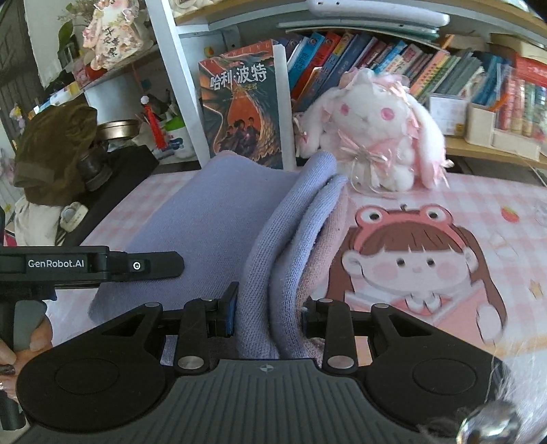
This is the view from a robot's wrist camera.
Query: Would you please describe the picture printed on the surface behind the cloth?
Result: It shows a cartoon face with brown hair and rosy cheeks on a pink background.
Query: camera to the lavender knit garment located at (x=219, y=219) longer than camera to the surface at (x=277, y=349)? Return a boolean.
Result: True
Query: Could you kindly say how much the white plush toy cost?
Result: Can't tell from the photo
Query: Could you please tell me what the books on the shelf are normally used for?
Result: Reading
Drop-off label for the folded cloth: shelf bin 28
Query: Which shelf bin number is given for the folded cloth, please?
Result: Bin 28
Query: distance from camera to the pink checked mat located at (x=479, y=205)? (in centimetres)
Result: 27.8 cm.
